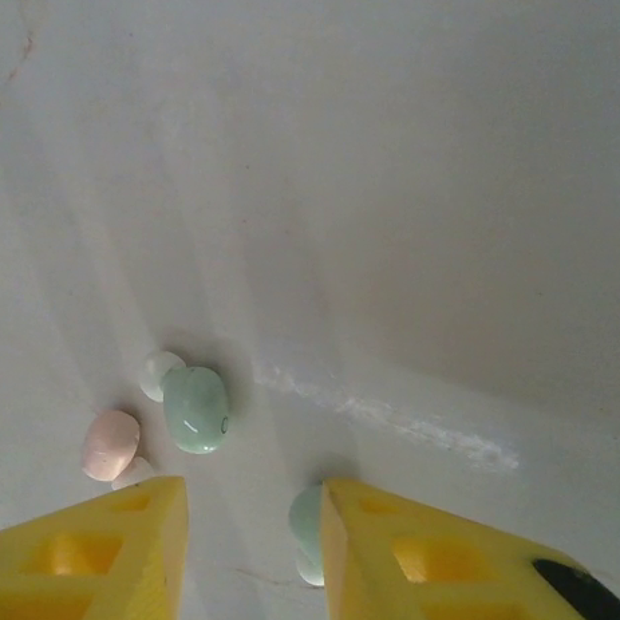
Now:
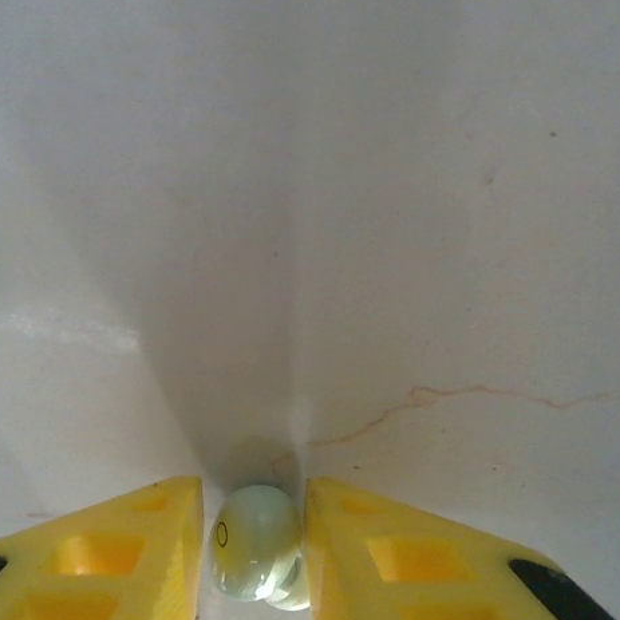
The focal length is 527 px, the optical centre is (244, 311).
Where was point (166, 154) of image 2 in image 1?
[383, 380]
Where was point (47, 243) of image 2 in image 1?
[295, 411]
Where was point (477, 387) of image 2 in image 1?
[591, 570]
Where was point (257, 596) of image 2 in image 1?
out of view
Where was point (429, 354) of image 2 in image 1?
[553, 538]
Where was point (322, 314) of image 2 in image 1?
[474, 493]
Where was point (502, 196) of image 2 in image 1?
[618, 451]
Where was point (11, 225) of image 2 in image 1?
[274, 397]
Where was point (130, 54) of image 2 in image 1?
[371, 325]
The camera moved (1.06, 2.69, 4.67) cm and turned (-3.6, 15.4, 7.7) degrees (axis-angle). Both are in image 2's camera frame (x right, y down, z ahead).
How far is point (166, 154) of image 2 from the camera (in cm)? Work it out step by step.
In image 1: (383, 380)
Lens distortion: small
Corrected for the turn = (383, 380) rotated by (3.6, -15.4, -7.7) degrees = (244, 336)
Shift in y = 336 - 154 = 182 px
Pixels from centre = 336 - 311 = 25 px
Depth = (focal length × move down - pixels from centre × move ahead) / shift = (527 × 2.69 - 25 × 4.67) / 182 = (1417.63 - 116.75) / 182 = 1300.88 / 182 = 7.1 cm
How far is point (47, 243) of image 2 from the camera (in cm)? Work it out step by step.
In image 1: (295, 411)
Lens distortion: small
Corrected for the turn = (295, 411) rotated by (3.6, -15.4, -7.7) degrees = (164, 379)
Shift in y = 379 - 243 = 136 px
Pixels from centre = 379 - 311 = 68 px
Depth = (focal length × move down - pixels from centre × move ahead) / shift = (527 × 2.69 - 68 × 4.67) / 136 = (1417.63 - 317.56) / 136 = 1100.07 / 136 = 8.1 cm
